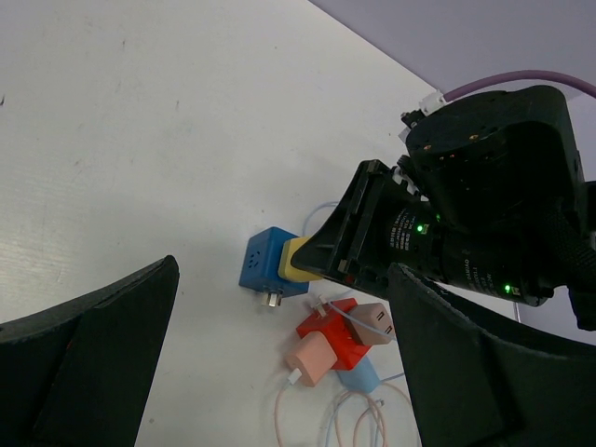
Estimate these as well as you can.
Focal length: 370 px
Between the spot at pixel (x=81, y=302) and the spot at pixel (x=561, y=172), which is further from where the shot was taken? the spot at pixel (x=561, y=172)
How far back from the lens is the spot at pixel (x=450, y=322)? (Unit: metres) 0.088 m
Depth to the spot at pixel (x=128, y=90), please. (Unit: metres) 0.403 m
